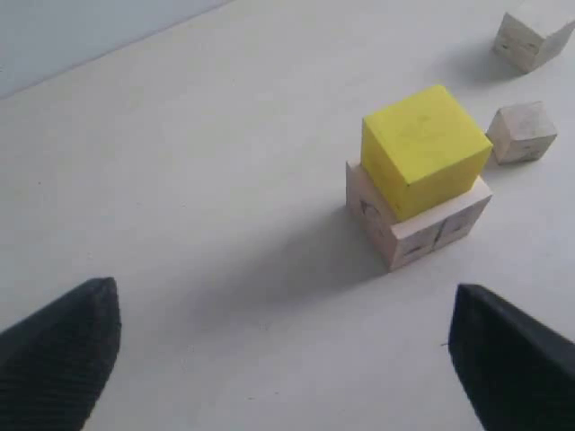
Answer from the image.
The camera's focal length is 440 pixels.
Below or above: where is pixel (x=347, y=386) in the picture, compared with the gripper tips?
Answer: Below
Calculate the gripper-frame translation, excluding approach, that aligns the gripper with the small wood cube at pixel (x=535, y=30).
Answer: Right 24.3 centimeters, then up 7.0 centimeters
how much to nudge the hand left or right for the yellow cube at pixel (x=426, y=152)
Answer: Right 8.8 centimeters
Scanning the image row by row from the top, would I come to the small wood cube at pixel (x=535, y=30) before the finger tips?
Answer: Yes
